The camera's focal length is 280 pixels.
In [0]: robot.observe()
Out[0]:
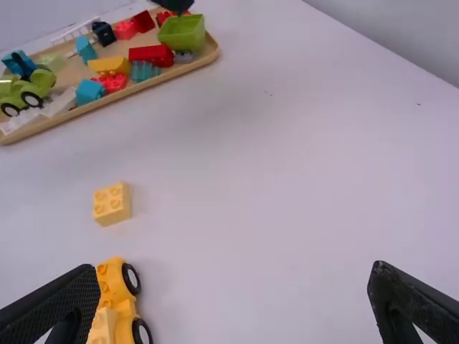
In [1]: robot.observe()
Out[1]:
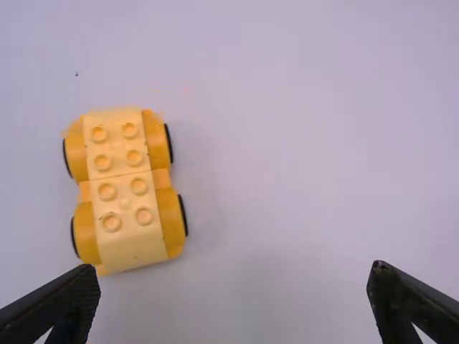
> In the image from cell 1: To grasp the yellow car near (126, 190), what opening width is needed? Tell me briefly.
Approximately 50 millimeters.
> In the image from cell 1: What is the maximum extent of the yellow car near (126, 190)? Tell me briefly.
close to 87 millimeters
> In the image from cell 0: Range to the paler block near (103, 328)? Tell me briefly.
Looks like 189 millimeters.
